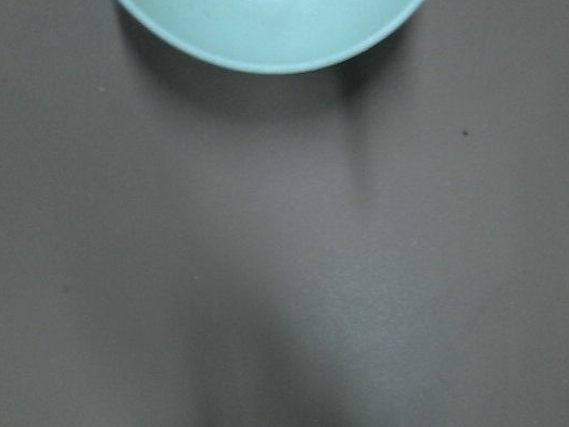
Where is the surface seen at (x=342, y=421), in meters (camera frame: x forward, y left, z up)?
(0.277, -0.032, -0.114)

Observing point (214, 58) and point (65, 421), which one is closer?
point (214, 58)

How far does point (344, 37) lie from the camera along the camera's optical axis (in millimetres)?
180

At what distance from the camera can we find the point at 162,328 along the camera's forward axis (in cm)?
26.2

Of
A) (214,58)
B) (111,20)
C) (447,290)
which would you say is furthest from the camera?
(447,290)

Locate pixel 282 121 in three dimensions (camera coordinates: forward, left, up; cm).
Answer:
(23.6, 0.1, 4.4)

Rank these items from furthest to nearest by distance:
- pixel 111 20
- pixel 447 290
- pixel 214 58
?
pixel 447 290 > pixel 111 20 > pixel 214 58

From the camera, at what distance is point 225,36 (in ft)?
0.621

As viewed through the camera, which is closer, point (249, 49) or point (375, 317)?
point (249, 49)

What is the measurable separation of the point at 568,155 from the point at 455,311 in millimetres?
95

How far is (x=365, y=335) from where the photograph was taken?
264 mm

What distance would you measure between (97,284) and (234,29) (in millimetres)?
144

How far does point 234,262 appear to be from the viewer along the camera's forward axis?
25.3 cm

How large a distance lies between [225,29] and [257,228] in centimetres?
9.7

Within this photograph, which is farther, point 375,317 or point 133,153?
point 375,317

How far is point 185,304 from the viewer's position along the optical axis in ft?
0.849

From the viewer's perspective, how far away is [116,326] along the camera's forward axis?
0.262 meters

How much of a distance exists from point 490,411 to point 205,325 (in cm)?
16.3

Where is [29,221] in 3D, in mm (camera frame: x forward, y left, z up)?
(247, 124, -4)

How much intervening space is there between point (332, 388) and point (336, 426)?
2.4 cm

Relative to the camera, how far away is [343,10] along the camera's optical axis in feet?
0.623

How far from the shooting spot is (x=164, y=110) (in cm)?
23.5

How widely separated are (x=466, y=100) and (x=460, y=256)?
0.078 m
